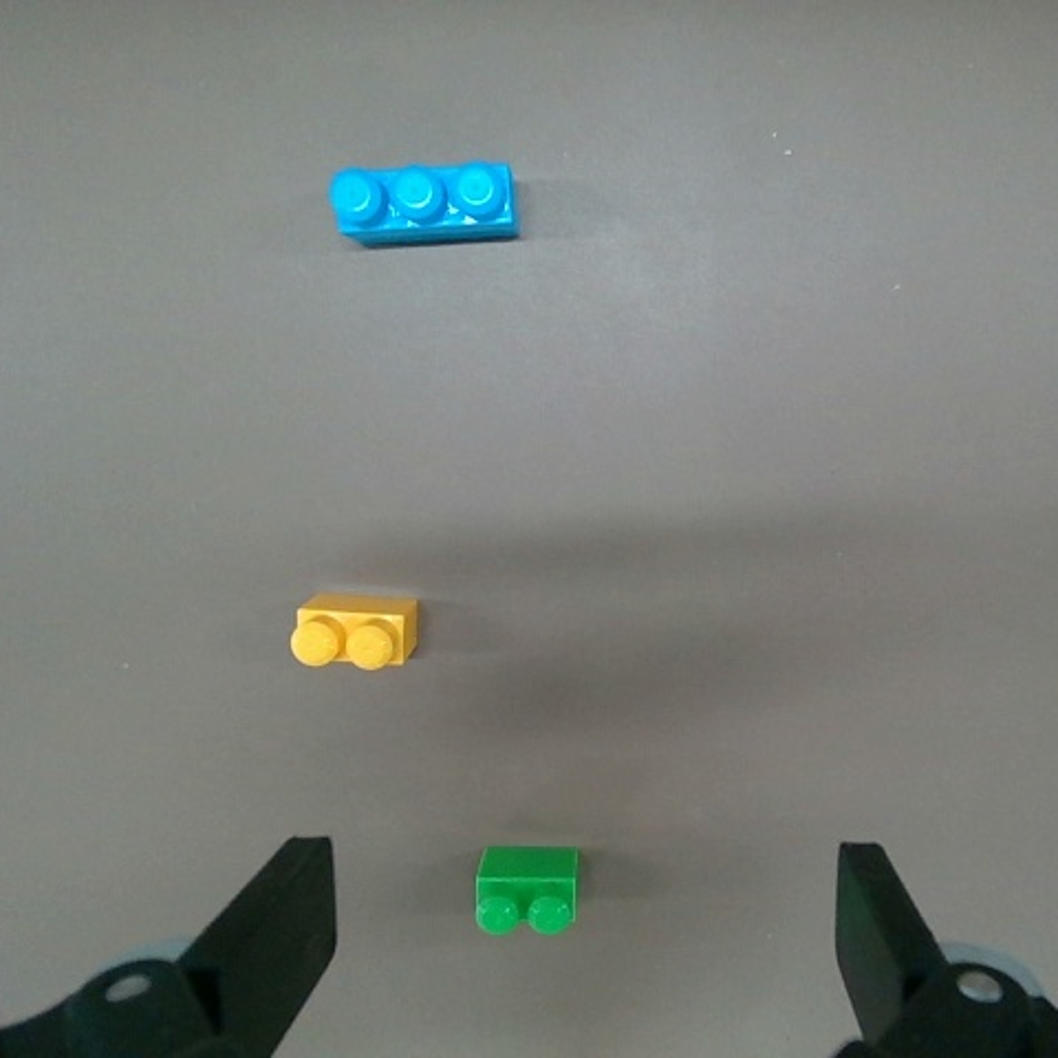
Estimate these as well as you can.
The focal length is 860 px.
is the block seen at (x=419, y=203) thinner than 24 millimeters across
No
the green brick seen at (x=521, y=882) how wide
Measure in mm. A rough figure will do. Number only.
62
Roughly how far is the block seen at (x=419, y=203) from the green brick seen at (x=521, y=882) in the actual scene, in mm? A rough figure will do. Number only.
404
wondering how long the block seen at (x=419, y=203) is
Measure in mm. A rough figure will do. Number only.
95
